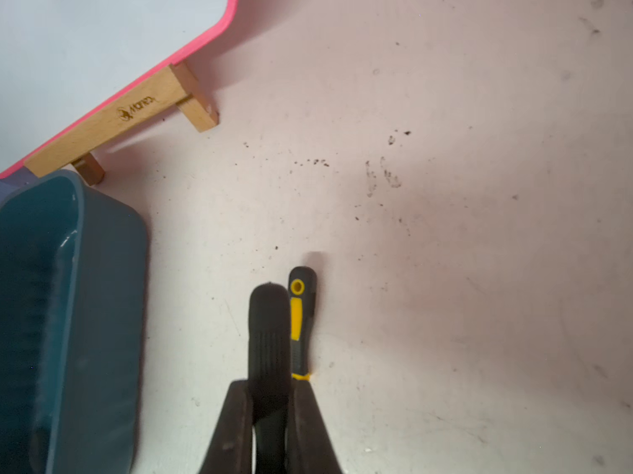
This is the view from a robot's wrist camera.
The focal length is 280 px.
- Does this frame include the box?
- yes
